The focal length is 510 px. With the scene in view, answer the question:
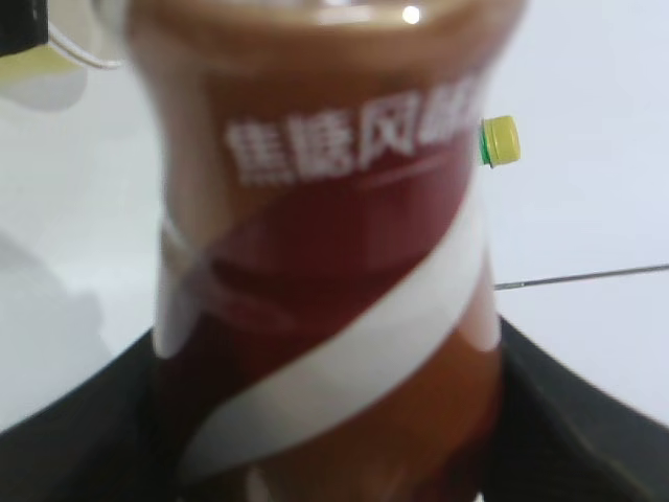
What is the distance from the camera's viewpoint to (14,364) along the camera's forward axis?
225 millimetres

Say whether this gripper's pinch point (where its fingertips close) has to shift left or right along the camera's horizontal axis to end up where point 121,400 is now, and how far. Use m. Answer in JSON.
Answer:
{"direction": "left", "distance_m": 0.032}

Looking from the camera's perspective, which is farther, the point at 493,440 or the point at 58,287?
the point at 58,287

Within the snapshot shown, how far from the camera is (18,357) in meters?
0.227

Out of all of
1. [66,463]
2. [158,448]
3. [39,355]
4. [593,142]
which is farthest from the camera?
[593,142]

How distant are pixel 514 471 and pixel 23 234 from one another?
24.6 cm

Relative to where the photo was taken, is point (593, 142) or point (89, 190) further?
point (593, 142)

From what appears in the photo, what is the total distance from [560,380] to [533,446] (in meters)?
0.013

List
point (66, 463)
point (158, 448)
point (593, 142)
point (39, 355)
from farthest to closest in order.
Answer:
point (593, 142), point (39, 355), point (158, 448), point (66, 463)

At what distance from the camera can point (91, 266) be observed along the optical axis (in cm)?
27.5

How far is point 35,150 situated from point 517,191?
0.331 meters

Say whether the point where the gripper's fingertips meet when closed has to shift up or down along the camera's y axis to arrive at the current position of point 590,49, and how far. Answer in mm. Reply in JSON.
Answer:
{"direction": "up", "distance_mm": 163}

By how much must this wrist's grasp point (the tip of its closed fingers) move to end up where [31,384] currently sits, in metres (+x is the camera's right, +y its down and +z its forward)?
(-0.133, 0.042, 0.107)

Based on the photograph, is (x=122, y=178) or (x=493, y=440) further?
(x=122, y=178)

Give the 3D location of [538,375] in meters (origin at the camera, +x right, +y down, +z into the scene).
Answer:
(0.033, 0.023, 0.083)

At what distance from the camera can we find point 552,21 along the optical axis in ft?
1.314

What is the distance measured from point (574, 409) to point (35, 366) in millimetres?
234

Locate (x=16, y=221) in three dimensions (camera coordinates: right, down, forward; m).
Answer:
(-0.153, -0.005, 0.247)

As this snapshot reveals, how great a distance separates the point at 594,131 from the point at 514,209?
8.1 centimetres

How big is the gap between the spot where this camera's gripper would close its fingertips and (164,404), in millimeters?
43

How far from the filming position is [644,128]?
1.285 ft

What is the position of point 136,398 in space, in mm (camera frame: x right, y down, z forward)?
(-32, 26, 81)

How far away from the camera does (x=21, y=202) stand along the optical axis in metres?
0.252

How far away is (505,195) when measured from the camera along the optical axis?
41.0 centimetres

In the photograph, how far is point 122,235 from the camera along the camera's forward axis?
0.298 m

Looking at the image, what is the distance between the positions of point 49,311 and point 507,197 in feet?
1.066

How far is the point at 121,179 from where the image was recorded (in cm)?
30.7
